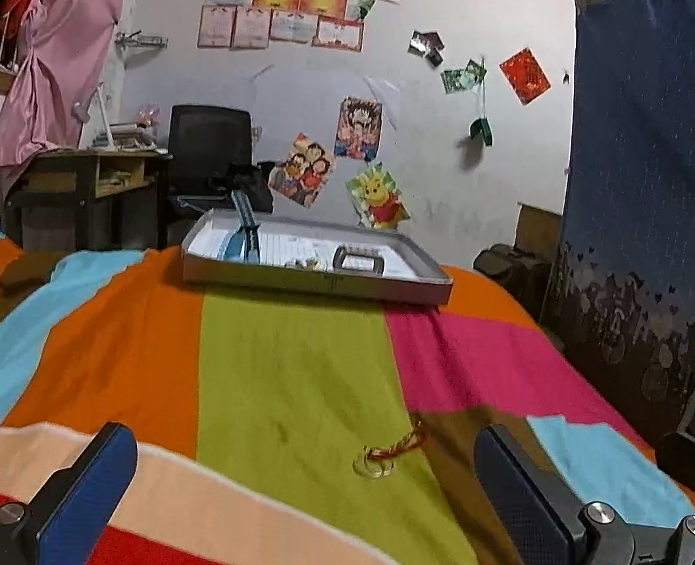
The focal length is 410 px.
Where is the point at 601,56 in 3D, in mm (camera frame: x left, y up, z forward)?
(-906, 794, 1044)

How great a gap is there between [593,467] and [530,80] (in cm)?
277.1

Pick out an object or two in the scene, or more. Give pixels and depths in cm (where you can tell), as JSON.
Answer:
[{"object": "dark watch strap", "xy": [245, 228], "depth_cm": 46.6}, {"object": "blue curtain", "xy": [661, 222]}, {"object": "grey metal tray", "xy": [319, 284], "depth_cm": 48.5}, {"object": "metal watch band", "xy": [360, 258]}, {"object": "clear ring", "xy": [374, 469]}]

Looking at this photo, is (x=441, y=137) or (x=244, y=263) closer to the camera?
(x=244, y=263)

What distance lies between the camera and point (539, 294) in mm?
1479

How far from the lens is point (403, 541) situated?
263mm

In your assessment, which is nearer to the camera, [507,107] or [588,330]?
[588,330]

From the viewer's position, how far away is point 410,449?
371 millimetres

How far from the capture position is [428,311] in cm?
52.7

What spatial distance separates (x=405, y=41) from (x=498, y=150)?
923 mm

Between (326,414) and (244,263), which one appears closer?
(326,414)

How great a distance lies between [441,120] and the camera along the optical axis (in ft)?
7.72

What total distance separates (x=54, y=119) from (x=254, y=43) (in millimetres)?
1254

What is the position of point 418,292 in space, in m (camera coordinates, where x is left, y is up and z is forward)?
(-0.092, -0.012, 0.517)

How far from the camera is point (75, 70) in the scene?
123.7 cm

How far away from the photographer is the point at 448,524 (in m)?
0.28

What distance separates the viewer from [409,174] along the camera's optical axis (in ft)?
7.93

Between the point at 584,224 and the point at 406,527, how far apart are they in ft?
4.10
